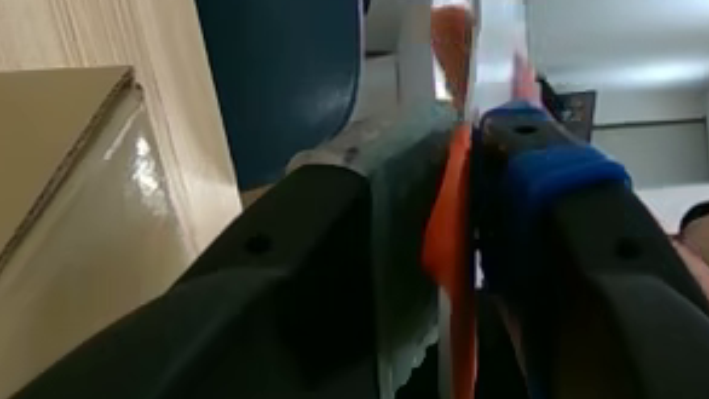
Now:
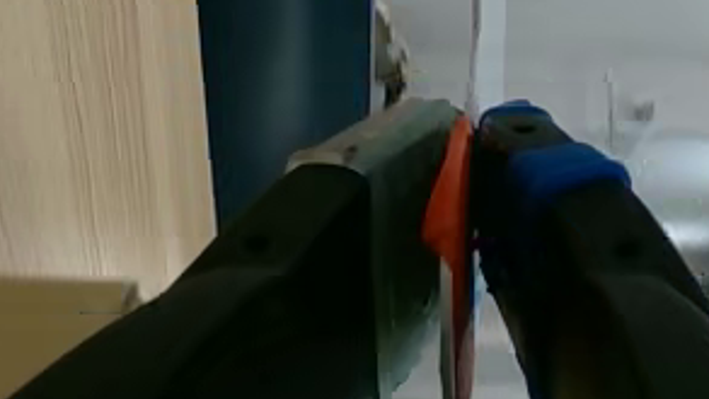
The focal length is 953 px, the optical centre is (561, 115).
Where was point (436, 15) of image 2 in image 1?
out of view
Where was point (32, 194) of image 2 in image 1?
[13, 39]
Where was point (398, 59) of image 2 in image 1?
out of view
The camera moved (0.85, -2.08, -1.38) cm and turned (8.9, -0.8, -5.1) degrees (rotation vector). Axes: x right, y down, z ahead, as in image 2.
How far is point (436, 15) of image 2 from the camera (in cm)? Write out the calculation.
Match in image 1: out of view, so can't triangulate
Depth by eye ≈ 249.3 cm
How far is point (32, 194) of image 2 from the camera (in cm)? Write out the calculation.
Match in image 1: (13, 39)
Lens distortion: too large to triangulate
Depth by eye ≈ 33.7 cm
